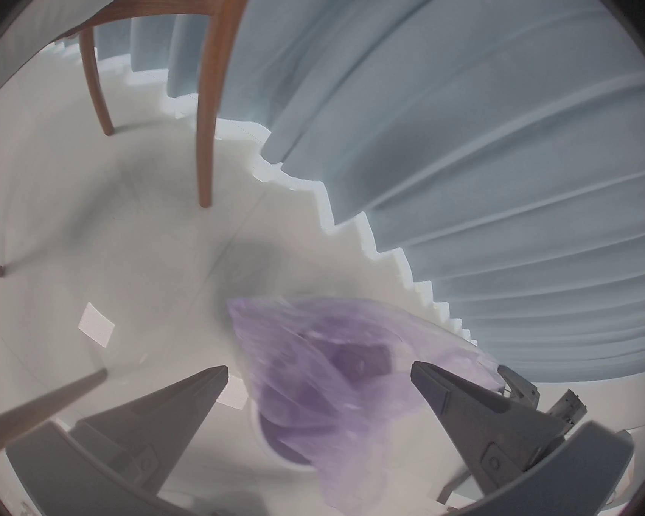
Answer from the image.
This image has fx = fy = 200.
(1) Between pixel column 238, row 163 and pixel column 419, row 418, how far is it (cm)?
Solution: Around 114.7 centimeters, point to point.
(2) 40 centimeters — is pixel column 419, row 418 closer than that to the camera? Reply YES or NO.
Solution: NO
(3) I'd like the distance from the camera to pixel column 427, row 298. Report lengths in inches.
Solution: 30.7 inches, roughly.
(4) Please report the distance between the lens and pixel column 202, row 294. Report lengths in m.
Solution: Its depth is about 0.348 meters.
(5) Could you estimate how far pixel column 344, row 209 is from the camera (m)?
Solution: Roughly 0.497 meters from the viewpoint.
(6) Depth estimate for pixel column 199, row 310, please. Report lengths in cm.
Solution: Close to 33.9 centimeters.
